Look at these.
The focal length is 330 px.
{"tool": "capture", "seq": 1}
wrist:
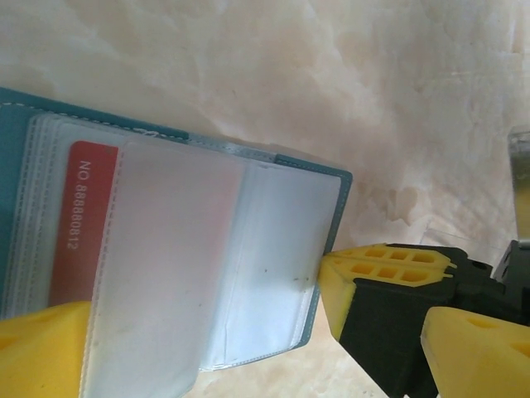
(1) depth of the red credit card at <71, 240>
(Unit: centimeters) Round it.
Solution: 10 cm.
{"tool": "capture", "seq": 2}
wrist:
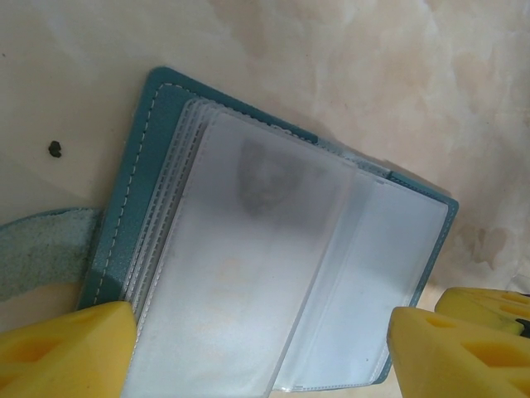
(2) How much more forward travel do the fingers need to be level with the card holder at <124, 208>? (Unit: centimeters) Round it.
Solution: 1 cm.
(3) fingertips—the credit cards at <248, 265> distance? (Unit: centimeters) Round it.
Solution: 2 cm.
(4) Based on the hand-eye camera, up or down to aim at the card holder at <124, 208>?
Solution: Up.
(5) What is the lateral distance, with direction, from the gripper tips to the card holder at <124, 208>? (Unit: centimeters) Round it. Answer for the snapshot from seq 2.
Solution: Left by 4 cm.
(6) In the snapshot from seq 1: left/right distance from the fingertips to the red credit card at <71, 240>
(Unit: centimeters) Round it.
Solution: Left by 6 cm.
